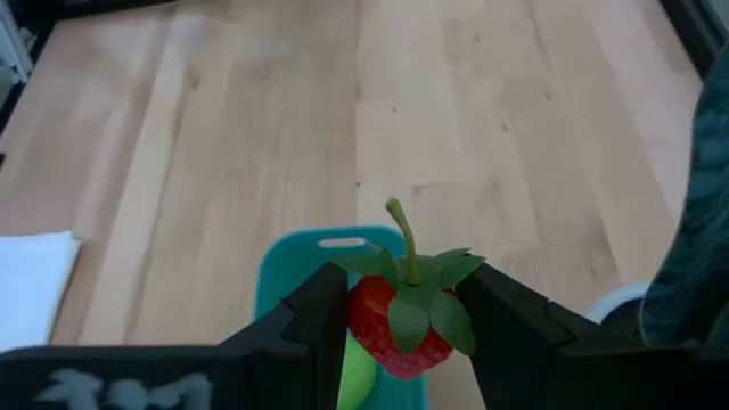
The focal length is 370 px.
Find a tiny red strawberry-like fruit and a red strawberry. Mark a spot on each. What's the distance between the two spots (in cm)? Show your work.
Tiny red strawberry-like fruit: pixel (408, 322), depth: about 8.7 cm
Red strawberry: pixel (373, 292), depth: about 9.4 cm
Gap in the image plane: about 1.0 cm
Depth gap = 9.4 - 8.7 = 0.7 cm
Distance = sqrt(gap in the image plane^2 + depth gap^2) = sqrt(1.0^2 + 0.7^2) = 1.2 cm
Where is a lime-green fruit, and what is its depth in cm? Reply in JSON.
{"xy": [358, 368], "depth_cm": 22.5}
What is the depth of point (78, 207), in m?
0.362
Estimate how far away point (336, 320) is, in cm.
7.7
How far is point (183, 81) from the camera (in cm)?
41.4
